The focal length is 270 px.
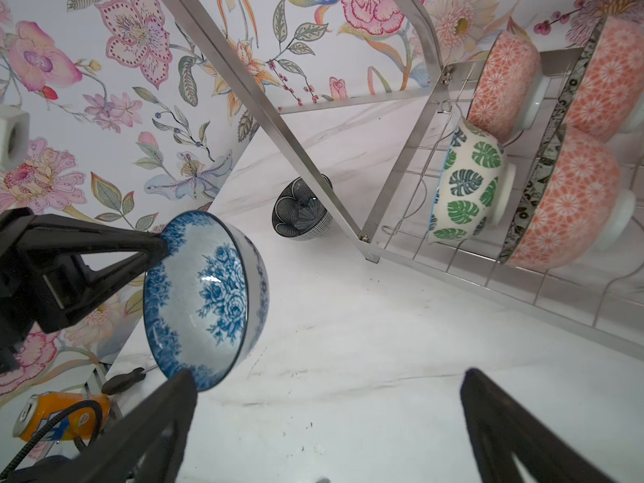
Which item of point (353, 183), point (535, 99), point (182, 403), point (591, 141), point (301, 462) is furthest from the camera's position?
point (353, 183)

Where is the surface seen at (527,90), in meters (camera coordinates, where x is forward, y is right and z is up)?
(0.248, 0.196, 0.134)

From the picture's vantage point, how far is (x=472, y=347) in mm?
276

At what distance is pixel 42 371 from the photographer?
566 mm

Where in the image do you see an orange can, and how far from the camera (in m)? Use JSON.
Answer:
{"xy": [85, 424], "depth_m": 0.481}

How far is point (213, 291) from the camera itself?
0.230m

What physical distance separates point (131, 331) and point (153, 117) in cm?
47.6

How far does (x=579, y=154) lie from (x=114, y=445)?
0.876ft

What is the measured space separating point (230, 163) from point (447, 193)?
679mm

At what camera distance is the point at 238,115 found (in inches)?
29.74

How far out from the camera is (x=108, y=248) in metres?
0.192

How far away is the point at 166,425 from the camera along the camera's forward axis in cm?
8.3

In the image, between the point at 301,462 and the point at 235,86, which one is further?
the point at 301,462

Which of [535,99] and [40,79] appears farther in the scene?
[40,79]

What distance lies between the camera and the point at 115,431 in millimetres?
69

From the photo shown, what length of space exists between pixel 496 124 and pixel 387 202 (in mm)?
138

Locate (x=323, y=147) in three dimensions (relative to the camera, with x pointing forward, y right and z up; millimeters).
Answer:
(557, 4, 185)

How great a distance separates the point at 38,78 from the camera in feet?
1.545
